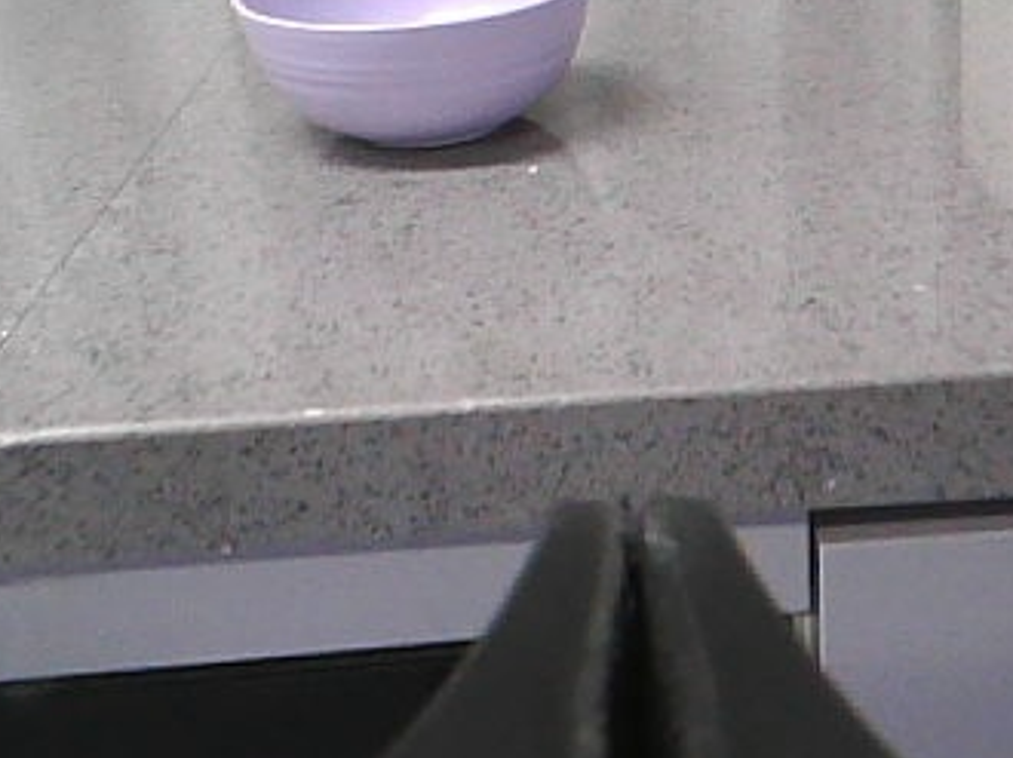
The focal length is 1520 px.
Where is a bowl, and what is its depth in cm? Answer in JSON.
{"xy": [425, 41], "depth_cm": 50.9}
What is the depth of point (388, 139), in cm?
54.7
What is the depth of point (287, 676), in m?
0.429
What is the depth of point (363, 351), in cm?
41.9
